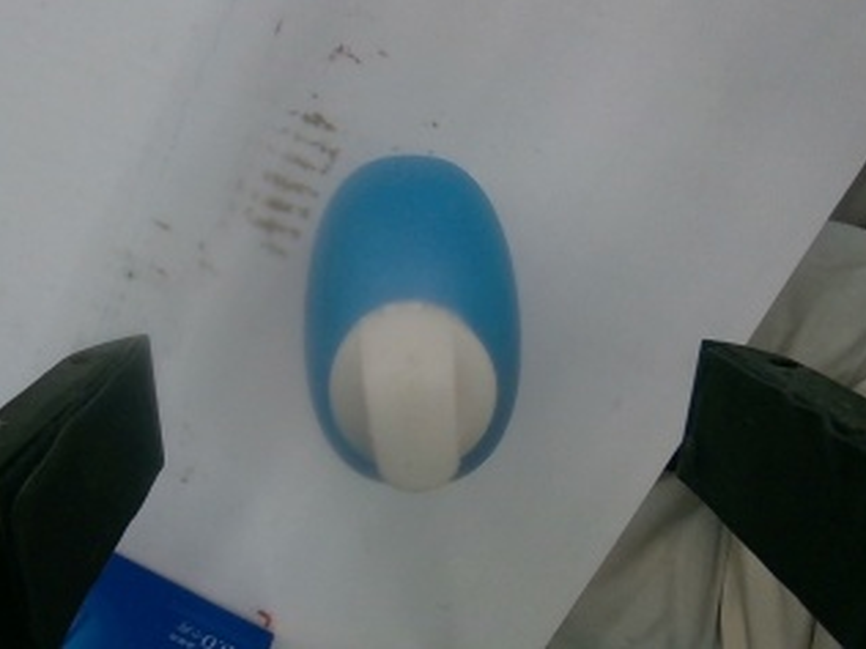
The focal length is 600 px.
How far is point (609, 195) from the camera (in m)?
0.286
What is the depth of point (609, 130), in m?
0.280
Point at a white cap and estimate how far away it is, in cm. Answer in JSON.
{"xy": [412, 373], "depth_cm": 11.0}
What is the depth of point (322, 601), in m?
0.334
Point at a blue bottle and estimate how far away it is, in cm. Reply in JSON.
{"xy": [412, 316], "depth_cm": 11.7}
